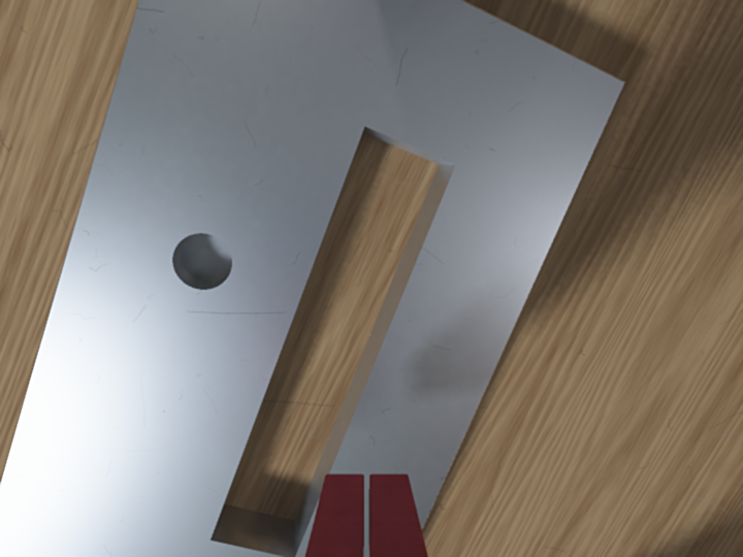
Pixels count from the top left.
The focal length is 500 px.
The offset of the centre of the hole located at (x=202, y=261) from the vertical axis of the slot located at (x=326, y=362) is 39mm.
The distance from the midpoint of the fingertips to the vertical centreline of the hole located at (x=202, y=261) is 61mm.
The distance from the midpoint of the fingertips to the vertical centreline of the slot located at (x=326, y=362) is 23mm.
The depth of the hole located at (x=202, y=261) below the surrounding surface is 8mm.
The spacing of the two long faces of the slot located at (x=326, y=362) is 24mm.
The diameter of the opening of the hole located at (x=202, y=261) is 14mm.
